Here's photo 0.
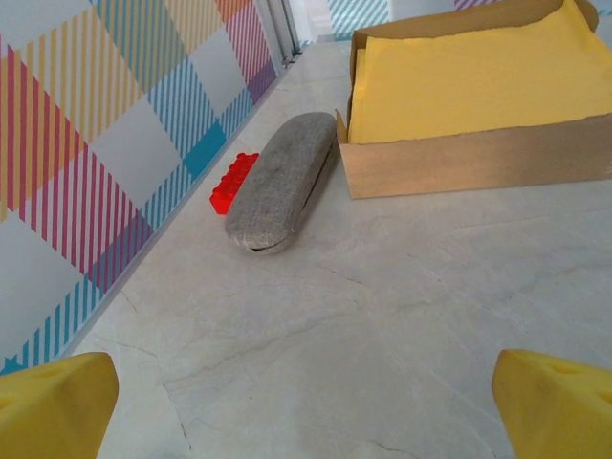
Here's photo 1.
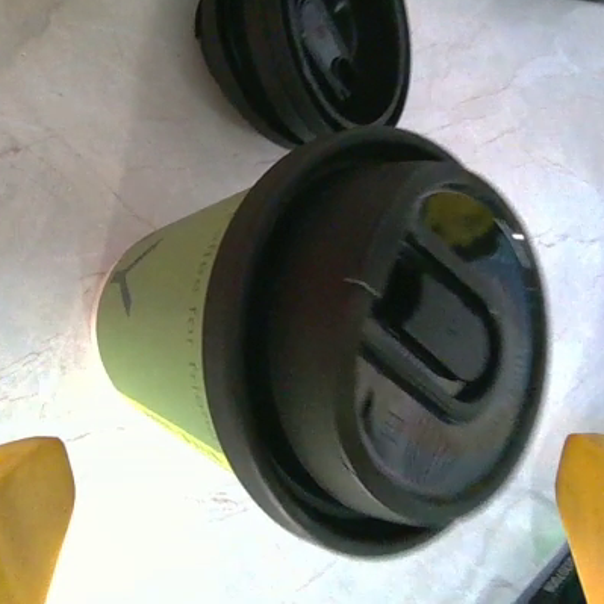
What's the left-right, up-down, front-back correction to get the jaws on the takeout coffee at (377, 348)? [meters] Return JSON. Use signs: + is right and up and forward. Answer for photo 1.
{"right_m": 0.011, "up_m": 0.011, "forward_m": 0.016}
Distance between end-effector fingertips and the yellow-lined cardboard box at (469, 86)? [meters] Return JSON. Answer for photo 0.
{"value_m": 0.325}
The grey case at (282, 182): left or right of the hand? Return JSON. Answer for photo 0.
{"value": "left"}
